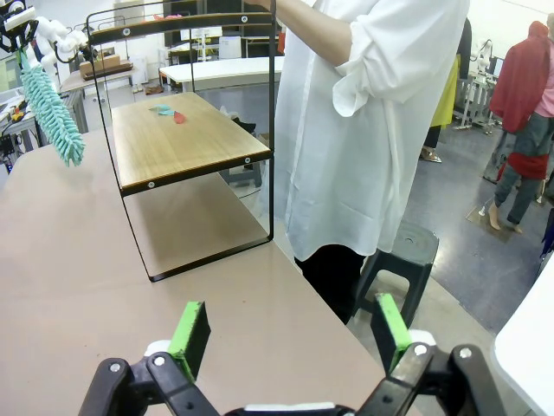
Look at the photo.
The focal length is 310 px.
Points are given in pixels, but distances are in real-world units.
Between the spot at pixel (228,71) and the spot at pixel (461,155), how far is it? No need to be exact. Write numbers in words. Answer: Two hundred seventy-one centimetres
How far does the spot at pixel (228,71) lie from the point of view of this shot? No need to be exact. Write numbers in words. Answer: One hundred seventy-six centimetres
What's nearer the camera in this picture, the spot at pixel (223,42) or the spot at pixel (372,262)? Answer: The spot at pixel (372,262)
Estimate the distance from the camera to the spot at pixel (461,155). No need to be exact. Write numbers in words. Answer: Three hundred four centimetres
